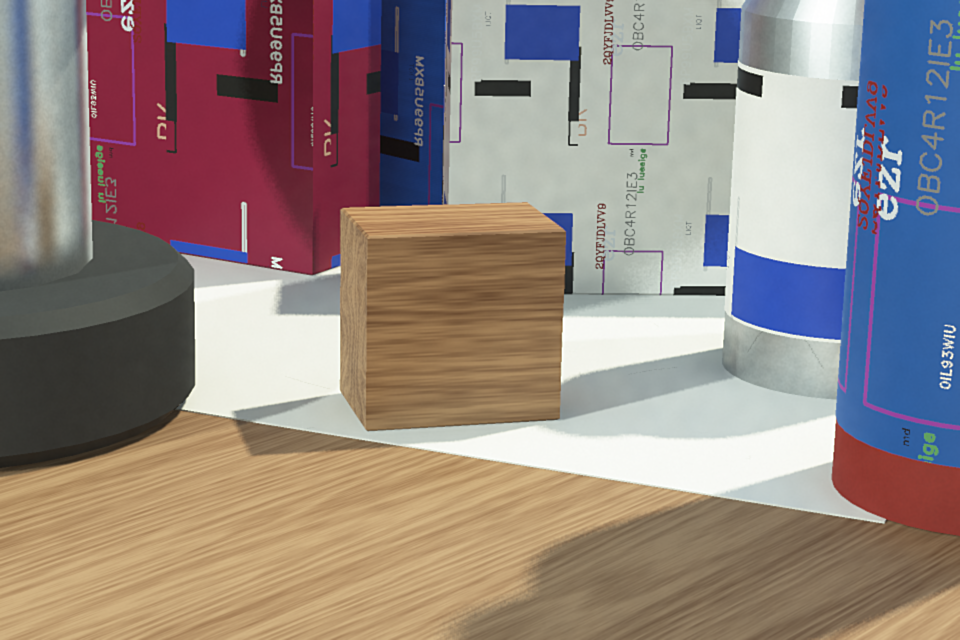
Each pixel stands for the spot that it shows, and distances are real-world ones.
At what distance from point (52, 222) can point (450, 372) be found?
10.0 centimetres

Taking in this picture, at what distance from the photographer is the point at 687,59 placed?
613mm

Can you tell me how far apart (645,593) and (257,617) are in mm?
76

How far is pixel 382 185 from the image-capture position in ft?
2.298

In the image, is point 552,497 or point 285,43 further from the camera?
point 285,43

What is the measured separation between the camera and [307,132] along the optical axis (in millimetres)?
635

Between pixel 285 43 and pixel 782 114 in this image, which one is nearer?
pixel 782 114

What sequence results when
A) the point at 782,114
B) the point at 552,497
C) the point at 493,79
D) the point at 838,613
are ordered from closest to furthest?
the point at 838,613 → the point at 552,497 → the point at 782,114 → the point at 493,79

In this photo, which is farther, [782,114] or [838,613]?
[782,114]

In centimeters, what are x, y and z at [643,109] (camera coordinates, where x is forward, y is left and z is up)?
(61.7, -4.8, 6.2)

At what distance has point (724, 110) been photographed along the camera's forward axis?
2.028 ft

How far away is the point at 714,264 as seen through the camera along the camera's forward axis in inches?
24.81

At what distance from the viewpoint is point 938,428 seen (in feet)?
1.431

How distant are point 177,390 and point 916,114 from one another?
18.8cm

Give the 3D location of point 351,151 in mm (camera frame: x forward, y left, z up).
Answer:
(654, 40, 53)

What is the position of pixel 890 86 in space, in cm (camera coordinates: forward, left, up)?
(43.1, -8.5, 4.8)

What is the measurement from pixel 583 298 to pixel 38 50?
0.209 meters

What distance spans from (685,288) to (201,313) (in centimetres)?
14.6

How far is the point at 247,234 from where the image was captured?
65.5 centimetres

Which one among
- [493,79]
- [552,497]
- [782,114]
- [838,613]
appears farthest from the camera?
[493,79]

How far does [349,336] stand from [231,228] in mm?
156

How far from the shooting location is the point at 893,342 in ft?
1.442

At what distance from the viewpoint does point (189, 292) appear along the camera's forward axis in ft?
1.659
